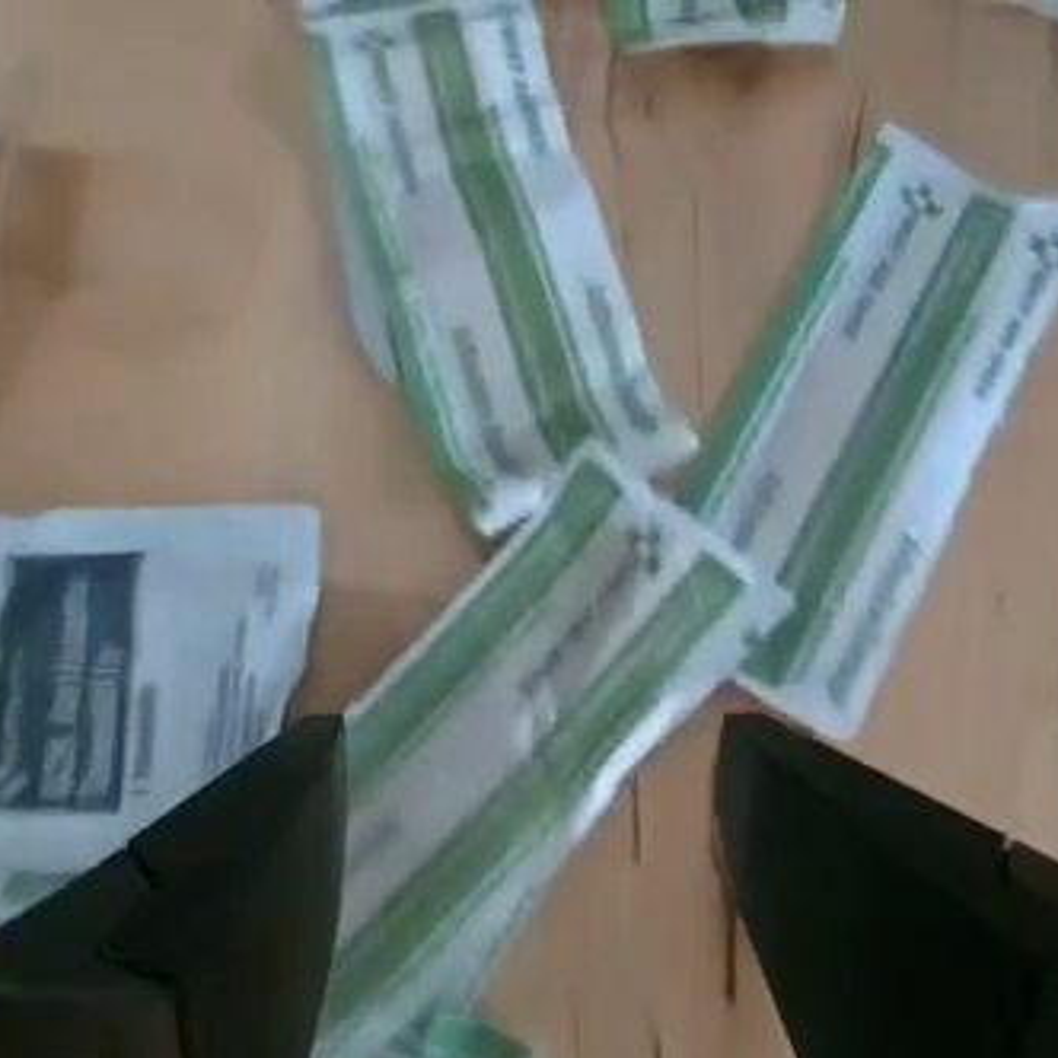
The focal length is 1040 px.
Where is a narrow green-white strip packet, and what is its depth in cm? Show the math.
Position in the image: (591, 638)
Edges: (368, 692), (556, 860)
Span in pixels = √((556 - 368)² + (860 - 692)²) = 252 px
True span ≈ 3.4 cm
Depth = focal length · true span / span in pixels = 1040 · 3.4 / 252 = 14.0 cm
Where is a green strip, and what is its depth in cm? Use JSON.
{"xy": [900, 403], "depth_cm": 14.7}
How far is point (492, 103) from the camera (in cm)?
15.7
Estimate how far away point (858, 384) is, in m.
0.148
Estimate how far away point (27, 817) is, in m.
0.139
